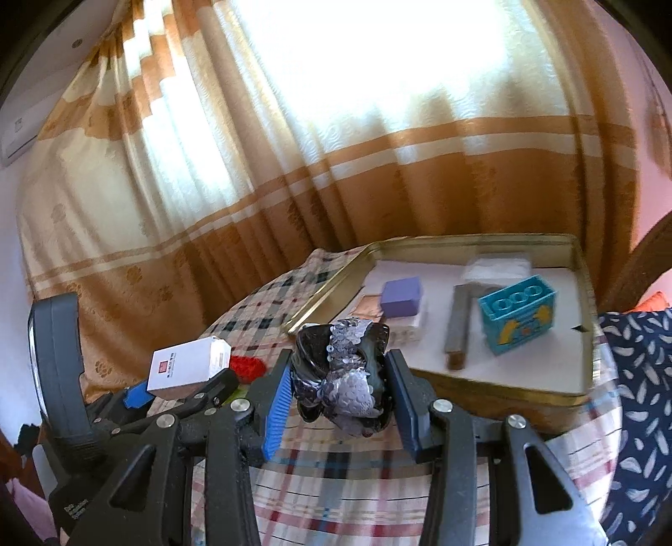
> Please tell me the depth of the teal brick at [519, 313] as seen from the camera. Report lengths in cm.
About 16.1cm
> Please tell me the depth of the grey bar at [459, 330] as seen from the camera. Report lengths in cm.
About 19.8cm
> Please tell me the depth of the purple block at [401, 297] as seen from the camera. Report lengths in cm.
About 24.5cm
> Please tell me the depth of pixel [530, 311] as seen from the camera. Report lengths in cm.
About 15.9cm
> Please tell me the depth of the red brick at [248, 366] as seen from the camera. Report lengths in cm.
About 29.2cm
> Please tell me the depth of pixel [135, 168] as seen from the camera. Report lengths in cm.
About 87.9cm
